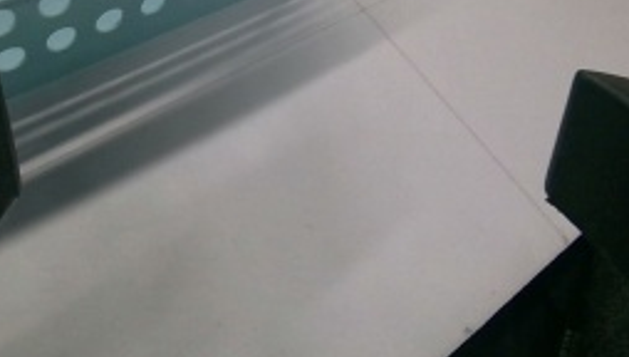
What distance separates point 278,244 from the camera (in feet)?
0.517

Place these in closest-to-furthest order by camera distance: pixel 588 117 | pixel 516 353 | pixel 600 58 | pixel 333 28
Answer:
pixel 588 117 < pixel 333 28 < pixel 600 58 < pixel 516 353

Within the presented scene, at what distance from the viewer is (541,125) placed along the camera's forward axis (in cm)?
20.4

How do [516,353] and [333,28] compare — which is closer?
[333,28]

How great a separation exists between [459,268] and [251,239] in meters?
0.064

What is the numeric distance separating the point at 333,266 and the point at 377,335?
0.022 meters

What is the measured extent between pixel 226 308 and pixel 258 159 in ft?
0.151

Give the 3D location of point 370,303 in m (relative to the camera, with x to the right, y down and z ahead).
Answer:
(0.015, 0.035, 0.159)

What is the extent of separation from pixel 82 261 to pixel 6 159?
6.5 cm

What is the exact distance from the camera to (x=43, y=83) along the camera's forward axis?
0.153m

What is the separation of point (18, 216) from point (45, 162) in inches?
0.68

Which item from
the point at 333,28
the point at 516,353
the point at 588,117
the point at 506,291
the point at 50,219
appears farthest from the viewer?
the point at 516,353

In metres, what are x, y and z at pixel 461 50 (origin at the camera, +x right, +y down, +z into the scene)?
(0.055, -0.049, 0.208)

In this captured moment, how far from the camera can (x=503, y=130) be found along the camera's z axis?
0.199 meters

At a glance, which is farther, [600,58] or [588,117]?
[600,58]

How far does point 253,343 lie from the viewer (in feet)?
0.476

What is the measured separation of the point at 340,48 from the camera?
19.3cm

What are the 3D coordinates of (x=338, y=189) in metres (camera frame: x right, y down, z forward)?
(0.007, 0.003, 0.170)

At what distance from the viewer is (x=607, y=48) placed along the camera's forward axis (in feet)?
0.757

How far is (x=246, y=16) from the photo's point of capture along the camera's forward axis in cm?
18.6

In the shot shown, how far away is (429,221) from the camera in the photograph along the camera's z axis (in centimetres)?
17.5

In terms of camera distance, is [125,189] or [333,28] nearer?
[125,189]
